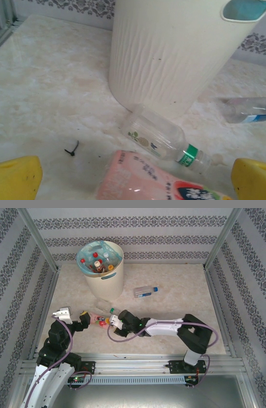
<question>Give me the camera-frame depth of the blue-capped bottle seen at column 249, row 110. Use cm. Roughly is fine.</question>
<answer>45 cm.</answer>
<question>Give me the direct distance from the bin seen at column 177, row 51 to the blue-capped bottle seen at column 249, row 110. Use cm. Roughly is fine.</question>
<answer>29 cm.</answer>
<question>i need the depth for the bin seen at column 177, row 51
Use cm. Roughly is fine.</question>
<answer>28 cm.</answer>
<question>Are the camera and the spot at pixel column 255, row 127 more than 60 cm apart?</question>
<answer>No.</answer>
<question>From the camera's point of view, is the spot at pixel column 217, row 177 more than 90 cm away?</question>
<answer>No.</answer>
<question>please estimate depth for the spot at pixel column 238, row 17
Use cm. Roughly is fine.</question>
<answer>24 cm.</answer>
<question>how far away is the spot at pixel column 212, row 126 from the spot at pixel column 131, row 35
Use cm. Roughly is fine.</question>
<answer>29 cm.</answer>
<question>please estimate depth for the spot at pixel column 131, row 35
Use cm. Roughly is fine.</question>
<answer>31 cm.</answer>
